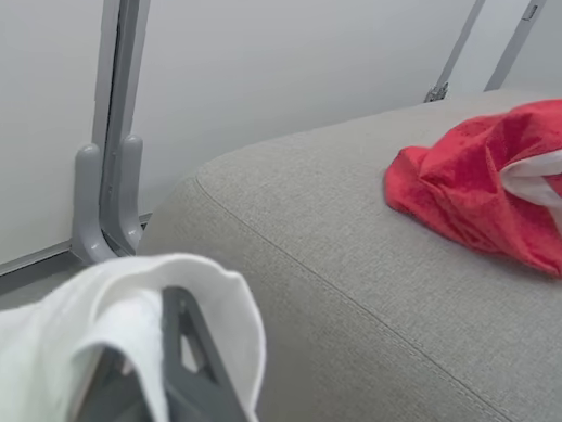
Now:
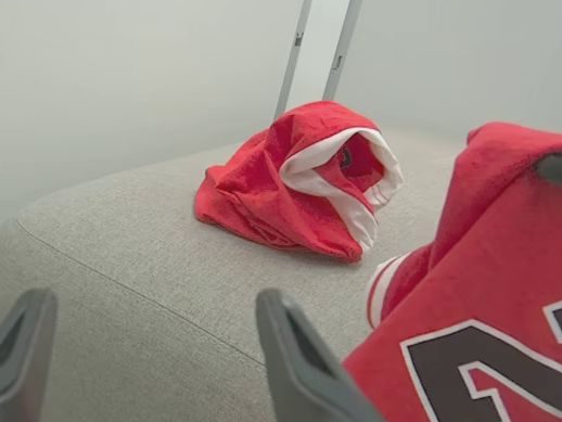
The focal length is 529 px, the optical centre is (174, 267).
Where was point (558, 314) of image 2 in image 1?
out of view
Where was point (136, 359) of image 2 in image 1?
[315, 347]
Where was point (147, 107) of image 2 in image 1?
[313, 54]
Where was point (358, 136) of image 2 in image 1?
out of view
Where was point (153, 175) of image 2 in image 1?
[333, 143]
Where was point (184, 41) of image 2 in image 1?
out of view
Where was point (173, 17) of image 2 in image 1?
out of view
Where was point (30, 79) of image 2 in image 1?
[206, 22]
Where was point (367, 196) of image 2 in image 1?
out of view
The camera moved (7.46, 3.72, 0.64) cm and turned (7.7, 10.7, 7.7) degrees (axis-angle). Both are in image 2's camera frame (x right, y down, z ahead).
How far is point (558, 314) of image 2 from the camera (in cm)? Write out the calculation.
Match in image 1: out of view, so can't triangulate
Estimated depth ≈ 18.4 cm
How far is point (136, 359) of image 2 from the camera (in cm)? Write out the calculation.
Match in image 1: (315, 347)
Lens distortion: small
With the camera's turn undone = (315, 347) rotated by (-7.7, -10.7, -7.7) degrees = (230, 404)
Parallax in x = 230 - 136 = 94 px
Pixels from centre = 230 - 174 = 56 px
Depth = (focal length * move right - pixels from centre * move ahead) / parallax = (529 * 7.46 - 56 * 0.64) / 94 = (3946.34 - 35.84) / 94 = 3910.5 / 94 = 41.6 cm
